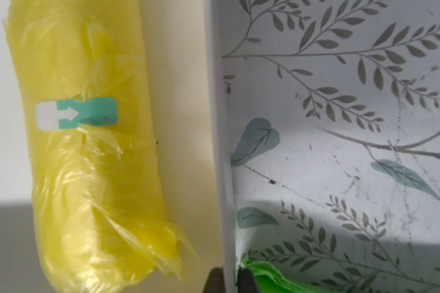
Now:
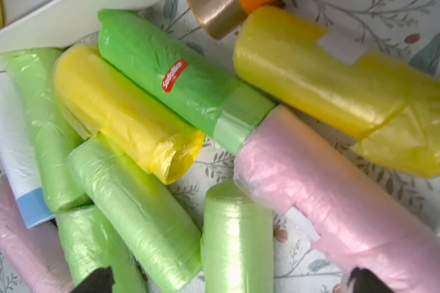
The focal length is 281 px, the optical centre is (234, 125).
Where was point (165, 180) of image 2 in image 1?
out of view
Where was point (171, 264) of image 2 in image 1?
out of view
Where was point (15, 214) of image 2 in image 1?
out of view
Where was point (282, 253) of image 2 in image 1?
out of view
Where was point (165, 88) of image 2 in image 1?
out of view
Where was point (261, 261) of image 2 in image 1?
out of view
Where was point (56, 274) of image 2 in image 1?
out of view
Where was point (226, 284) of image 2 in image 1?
out of view
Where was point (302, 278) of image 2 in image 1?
out of view
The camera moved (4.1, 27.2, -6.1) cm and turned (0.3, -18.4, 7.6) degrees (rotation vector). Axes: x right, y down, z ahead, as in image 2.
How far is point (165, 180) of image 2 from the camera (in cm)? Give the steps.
In image 1: out of view, so can't triangulate
Depth ~ 21.2 cm
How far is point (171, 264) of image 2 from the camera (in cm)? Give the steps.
In image 1: out of view, so can't triangulate
Depth ~ 20.8 cm
